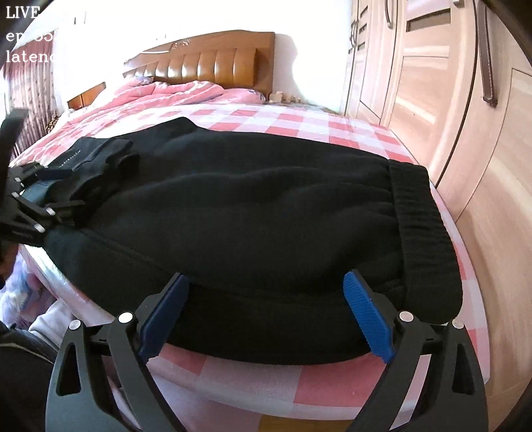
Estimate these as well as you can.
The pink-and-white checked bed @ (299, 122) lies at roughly 0.386 m from the camera.
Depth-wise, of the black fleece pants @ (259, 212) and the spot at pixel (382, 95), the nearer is the black fleece pants @ (259, 212).
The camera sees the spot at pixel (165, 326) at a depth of 0.075 m.
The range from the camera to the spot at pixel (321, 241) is 0.127 m.
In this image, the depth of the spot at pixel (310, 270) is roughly 0.115 m.
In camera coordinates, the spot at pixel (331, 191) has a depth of 0.156 m.
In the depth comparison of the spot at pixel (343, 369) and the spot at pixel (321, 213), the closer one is the spot at pixel (343, 369).
